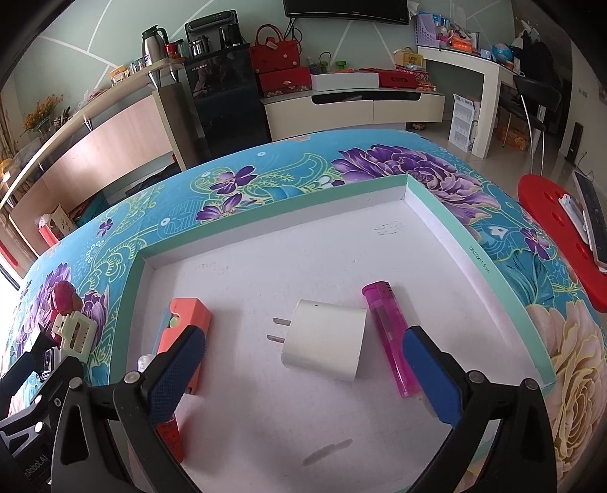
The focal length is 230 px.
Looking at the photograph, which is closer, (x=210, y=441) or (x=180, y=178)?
(x=210, y=441)

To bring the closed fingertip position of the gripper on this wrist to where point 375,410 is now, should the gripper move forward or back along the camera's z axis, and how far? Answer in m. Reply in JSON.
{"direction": "back", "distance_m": 0.018}

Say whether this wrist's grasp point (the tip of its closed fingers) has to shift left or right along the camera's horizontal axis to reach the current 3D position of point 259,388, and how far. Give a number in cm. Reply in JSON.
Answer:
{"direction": "left", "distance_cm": 2.8}

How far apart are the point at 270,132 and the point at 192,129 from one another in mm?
473

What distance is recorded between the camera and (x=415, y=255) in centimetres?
17.8

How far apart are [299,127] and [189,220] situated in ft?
3.71

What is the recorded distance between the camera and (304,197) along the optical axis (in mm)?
205

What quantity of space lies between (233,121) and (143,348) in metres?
1.17

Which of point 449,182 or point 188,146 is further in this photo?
point 188,146

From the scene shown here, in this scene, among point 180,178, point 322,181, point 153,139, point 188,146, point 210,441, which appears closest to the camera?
point 210,441

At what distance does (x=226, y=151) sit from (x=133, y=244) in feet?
3.40

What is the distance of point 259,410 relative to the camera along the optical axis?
12.1 cm

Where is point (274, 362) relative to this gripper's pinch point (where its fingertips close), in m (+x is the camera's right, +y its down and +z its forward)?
(-0.019, 0.030, 0.011)

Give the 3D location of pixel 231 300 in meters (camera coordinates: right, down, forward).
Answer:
(-0.056, 0.031, 0.177)

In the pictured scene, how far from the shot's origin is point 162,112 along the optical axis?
0.64m

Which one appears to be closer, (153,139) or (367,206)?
(367,206)

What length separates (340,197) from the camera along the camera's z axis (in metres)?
0.21

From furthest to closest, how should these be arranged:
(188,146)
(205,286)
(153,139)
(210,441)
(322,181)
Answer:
(153,139), (188,146), (322,181), (205,286), (210,441)

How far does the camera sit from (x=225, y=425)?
0.377 ft

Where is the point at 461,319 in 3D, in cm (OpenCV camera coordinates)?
(11.4, 4.2, 13.6)

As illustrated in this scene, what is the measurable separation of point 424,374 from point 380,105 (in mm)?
1514

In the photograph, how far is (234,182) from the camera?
0.29 metres

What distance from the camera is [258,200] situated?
0.26 metres

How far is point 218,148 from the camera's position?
1071 mm

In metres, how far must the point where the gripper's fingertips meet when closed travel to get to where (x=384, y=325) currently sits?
0.05

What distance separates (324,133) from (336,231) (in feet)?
0.78

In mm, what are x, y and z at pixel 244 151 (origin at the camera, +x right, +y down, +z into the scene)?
(-98, -185, 352)
